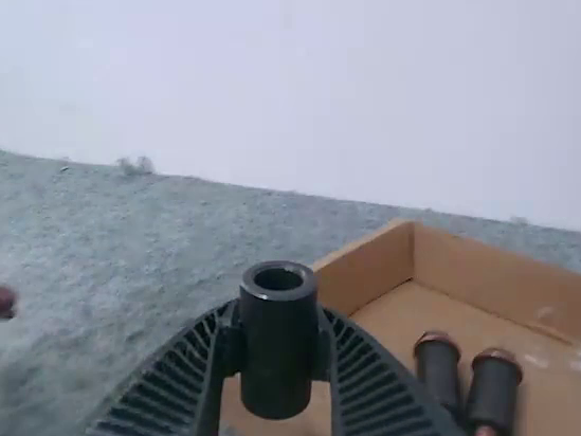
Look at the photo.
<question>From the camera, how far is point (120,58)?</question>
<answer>approx. 46.4 cm</answer>
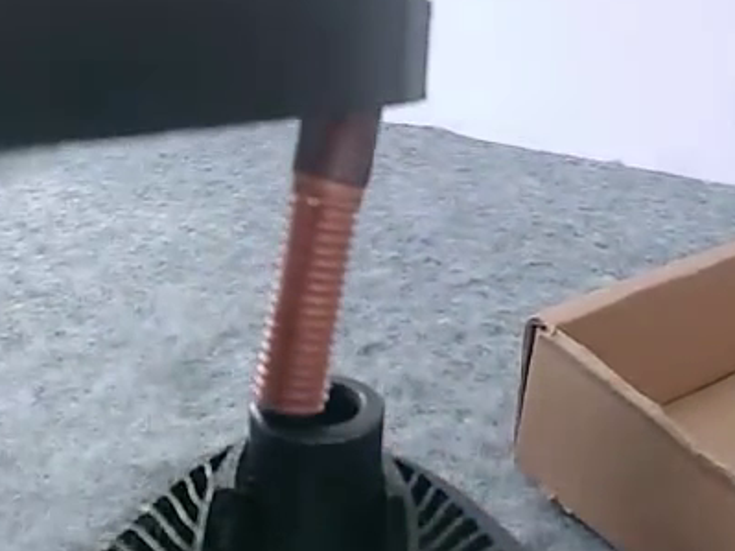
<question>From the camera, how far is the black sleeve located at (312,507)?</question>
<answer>approx. 10.6 cm</answer>
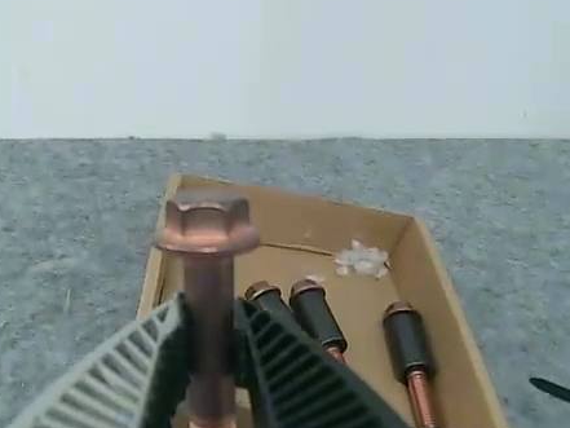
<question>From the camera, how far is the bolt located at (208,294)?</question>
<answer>approx. 11.3 cm</answer>
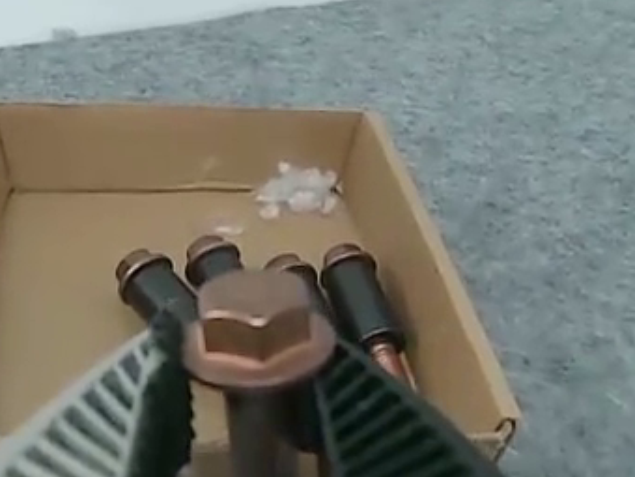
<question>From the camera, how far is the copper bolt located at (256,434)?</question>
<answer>approx. 11.1 cm</answer>
